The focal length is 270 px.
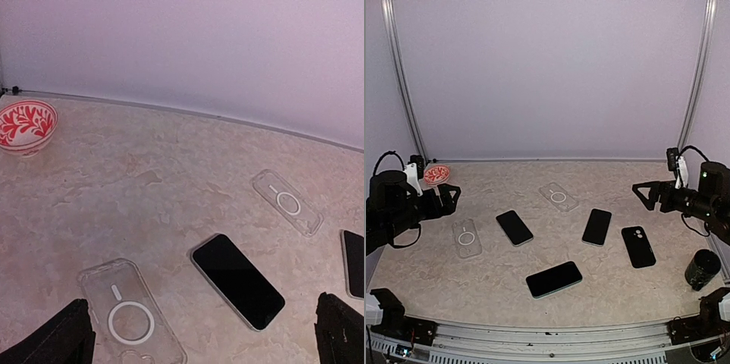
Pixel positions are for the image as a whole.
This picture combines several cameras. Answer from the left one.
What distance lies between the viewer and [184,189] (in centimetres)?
44.0

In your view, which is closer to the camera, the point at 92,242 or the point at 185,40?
the point at 92,242

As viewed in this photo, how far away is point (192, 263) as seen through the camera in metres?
0.358

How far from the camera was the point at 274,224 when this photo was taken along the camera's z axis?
17.42 inches

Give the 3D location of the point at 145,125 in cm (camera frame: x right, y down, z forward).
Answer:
(-7.3, -11.1, 51.8)

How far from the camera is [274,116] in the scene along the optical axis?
65.1cm

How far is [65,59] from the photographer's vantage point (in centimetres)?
47.4

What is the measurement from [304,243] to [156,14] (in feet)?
1.630

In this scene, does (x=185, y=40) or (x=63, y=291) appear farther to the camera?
(x=185, y=40)

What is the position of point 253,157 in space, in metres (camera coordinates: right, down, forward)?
(0.150, -0.052, 0.547)

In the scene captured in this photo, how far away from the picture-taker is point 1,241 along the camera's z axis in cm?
29.7

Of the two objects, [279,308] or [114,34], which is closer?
[279,308]

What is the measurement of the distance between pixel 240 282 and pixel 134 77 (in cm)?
44.4

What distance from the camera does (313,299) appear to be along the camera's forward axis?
36.2 cm

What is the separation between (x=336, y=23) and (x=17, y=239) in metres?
0.712

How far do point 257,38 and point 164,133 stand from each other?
0.277m

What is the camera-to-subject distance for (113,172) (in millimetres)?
423
